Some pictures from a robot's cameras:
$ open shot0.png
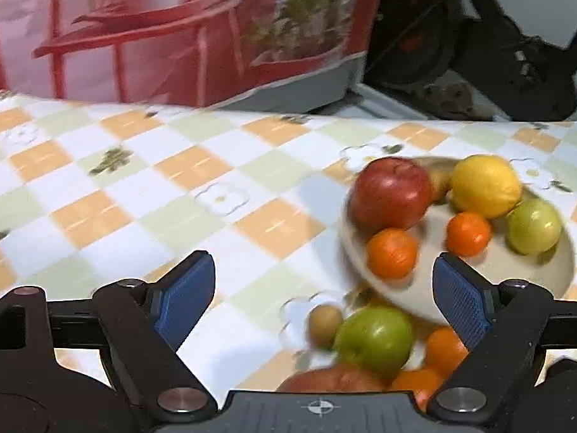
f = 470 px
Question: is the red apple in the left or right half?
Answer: right

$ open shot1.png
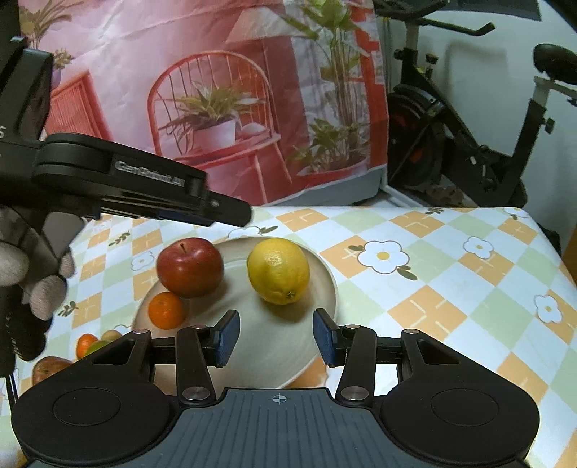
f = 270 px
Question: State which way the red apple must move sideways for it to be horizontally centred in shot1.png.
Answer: right

